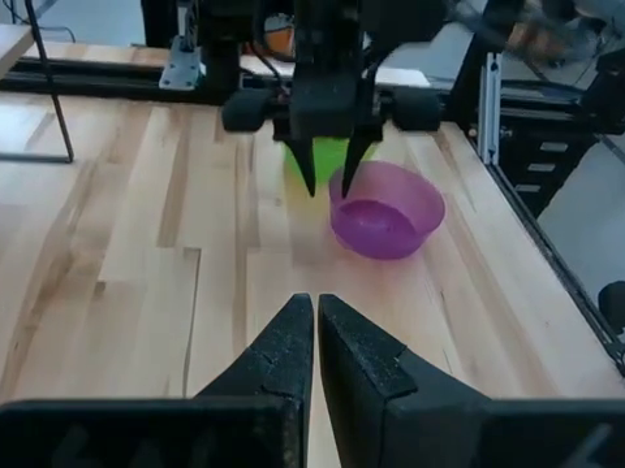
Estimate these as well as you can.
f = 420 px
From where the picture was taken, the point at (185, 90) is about 57.5 centimeters away.
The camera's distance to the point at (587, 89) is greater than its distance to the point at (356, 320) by 62.1 centimeters.
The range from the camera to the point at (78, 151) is 47.6 centimeters.
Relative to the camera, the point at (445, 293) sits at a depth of 41.1 centimeters.
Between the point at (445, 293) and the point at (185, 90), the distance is 43.0 centimeters.
